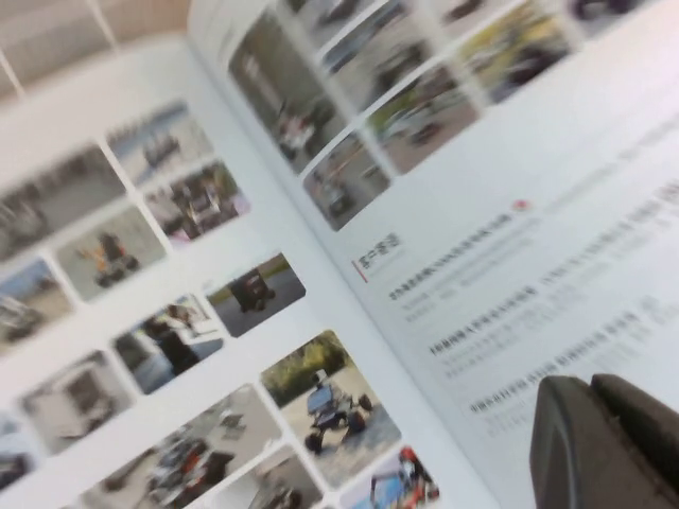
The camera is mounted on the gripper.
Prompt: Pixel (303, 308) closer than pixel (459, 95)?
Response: No.

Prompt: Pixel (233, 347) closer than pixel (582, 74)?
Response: No.

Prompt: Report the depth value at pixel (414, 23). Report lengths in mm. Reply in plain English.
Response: About 256 millimetres from the camera.

